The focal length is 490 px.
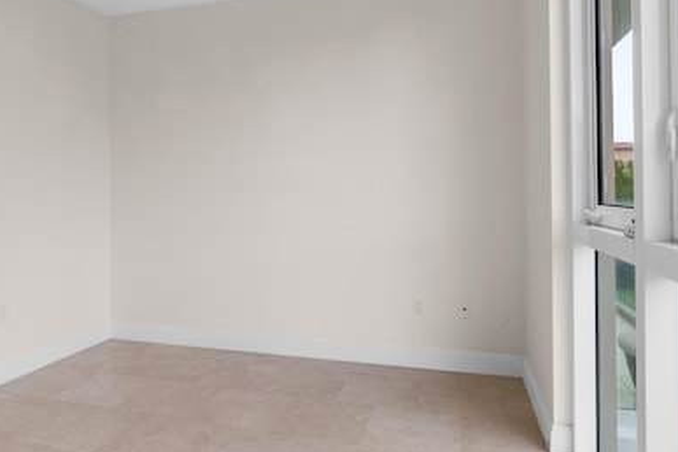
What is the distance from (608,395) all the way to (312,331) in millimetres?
1995

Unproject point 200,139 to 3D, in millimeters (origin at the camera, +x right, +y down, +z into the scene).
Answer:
(-1110, -695, 3747)

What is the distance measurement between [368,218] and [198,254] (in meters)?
1.39

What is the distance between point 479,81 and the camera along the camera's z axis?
129 inches

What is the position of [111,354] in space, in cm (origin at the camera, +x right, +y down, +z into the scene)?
(-173, 96, 363)

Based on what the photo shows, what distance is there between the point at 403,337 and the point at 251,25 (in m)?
2.55

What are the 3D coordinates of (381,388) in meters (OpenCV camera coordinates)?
(0.24, 0.98, 3.11)

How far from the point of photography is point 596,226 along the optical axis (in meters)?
2.05

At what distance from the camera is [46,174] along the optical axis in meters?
3.34

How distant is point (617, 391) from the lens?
6.52 ft

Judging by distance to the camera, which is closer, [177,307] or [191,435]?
[191,435]

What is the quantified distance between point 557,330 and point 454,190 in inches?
50.2

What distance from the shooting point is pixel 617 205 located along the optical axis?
77.8 inches

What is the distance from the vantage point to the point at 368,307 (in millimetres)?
3529

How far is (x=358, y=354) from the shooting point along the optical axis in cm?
357

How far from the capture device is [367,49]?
3.41 meters

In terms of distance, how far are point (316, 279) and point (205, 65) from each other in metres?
1.87

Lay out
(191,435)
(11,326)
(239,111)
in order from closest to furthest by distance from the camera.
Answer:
(191,435)
(11,326)
(239,111)

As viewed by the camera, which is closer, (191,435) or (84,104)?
(191,435)

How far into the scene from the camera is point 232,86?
3.65 metres

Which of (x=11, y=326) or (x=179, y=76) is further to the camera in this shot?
(x=179, y=76)

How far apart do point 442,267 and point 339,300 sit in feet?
2.50

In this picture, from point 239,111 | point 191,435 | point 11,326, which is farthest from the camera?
point 239,111
